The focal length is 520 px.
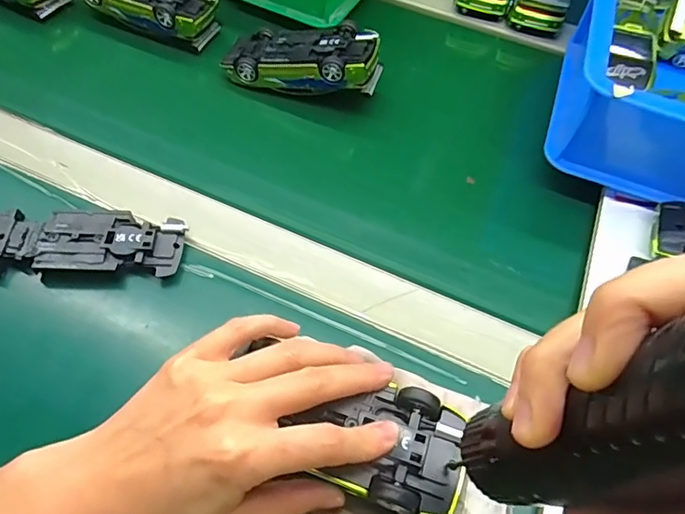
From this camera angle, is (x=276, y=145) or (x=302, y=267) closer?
(x=302, y=267)

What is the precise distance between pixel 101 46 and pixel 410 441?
1.484 feet

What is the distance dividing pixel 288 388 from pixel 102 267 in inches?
6.47

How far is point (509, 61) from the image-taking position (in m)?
0.533

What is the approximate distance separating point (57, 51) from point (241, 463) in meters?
0.467

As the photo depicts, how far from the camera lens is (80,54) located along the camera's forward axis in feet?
1.608

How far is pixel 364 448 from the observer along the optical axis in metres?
0.221

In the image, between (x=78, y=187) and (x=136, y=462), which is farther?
(x=78, y=187)

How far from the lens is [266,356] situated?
228 millimetres

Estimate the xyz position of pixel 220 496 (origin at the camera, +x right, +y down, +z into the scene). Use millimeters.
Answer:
(-47, 92, 196)

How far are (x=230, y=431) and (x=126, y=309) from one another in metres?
0.152

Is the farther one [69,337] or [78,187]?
[78,187]

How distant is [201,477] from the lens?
0.193 metres

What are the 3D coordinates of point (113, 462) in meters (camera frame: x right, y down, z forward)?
(-0.093, 0.083, 0.202)

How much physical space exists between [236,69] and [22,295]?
24.0cm

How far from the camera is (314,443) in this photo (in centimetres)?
20.7

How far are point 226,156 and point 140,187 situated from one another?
20.6 centimetres

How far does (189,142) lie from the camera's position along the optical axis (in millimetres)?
541

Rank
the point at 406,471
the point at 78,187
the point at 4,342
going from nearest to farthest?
1. the point at 406,471
2. the point at 4,342
3. the point at 78,187

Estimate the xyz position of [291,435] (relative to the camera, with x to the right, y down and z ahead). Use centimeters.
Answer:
(-2.1, 7.2, 20.6)

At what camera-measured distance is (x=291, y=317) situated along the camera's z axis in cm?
32.5

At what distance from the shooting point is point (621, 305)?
0.382 feet

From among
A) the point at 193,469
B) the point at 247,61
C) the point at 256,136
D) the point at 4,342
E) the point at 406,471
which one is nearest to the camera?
the point at 193,469
